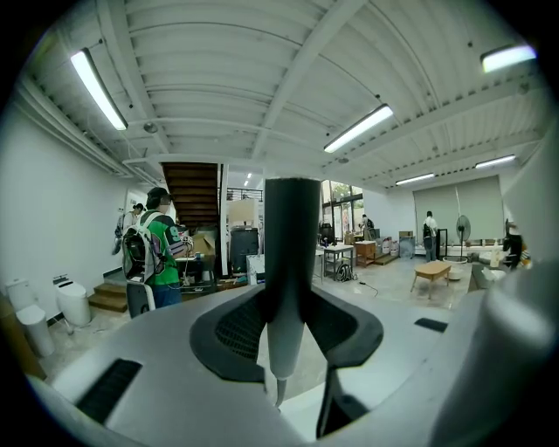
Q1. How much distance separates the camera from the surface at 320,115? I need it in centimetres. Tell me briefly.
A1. In this image, the depth of the surface at 320,115 is roughly 158.9 centimetres.

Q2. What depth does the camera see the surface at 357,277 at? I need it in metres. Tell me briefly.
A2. The camera sees the surface at 357,277 at a depth of 2.872 metres.

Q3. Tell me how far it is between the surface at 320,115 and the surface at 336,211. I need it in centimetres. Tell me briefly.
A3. The Euclidean distance from the surface at 320,115 to the surface at 336,211 measures 480.6 centimetres.

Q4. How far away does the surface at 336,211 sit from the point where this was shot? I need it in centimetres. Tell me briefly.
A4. The surface at 336,211 lies at roughly 584.5 centimetres from the camera.

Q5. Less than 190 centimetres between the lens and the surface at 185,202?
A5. no

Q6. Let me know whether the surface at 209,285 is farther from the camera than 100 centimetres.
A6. yes

